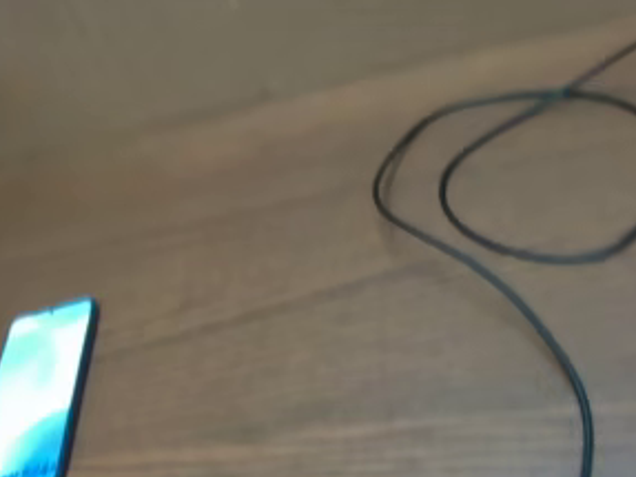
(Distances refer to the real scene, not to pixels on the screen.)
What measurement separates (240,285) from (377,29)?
0.279 m

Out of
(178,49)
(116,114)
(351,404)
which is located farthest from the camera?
(116,114)

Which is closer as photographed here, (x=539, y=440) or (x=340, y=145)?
(x=539, y=440)

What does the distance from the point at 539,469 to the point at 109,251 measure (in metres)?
0.389

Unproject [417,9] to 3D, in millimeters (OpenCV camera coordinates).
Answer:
(90, -206, 636)

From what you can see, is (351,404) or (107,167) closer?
(351,404)

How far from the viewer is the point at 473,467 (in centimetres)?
38.2

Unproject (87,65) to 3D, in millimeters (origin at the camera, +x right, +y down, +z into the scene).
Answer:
(-226, -170, 695)

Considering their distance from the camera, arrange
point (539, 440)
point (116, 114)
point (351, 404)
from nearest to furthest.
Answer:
1. point (539, 440)
2. point (351, 404)
3. point (116, 114)

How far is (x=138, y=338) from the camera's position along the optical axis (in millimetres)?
527

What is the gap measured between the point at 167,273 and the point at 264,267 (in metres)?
0.085

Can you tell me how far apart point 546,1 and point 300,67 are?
0.759ft

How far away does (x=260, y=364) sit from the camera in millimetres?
474

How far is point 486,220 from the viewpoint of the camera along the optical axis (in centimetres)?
50.2

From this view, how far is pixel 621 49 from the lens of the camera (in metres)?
0.592

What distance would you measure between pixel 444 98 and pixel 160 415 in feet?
1.148

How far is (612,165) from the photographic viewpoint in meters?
0.503

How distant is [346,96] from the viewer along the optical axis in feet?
2.191

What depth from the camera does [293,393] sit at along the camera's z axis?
450 mm

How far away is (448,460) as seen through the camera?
0.389 meters

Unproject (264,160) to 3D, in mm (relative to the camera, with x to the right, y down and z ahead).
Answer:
(-47, -69, 638)

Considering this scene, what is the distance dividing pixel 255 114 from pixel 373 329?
1.012 ft

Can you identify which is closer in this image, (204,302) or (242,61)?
(204,302)
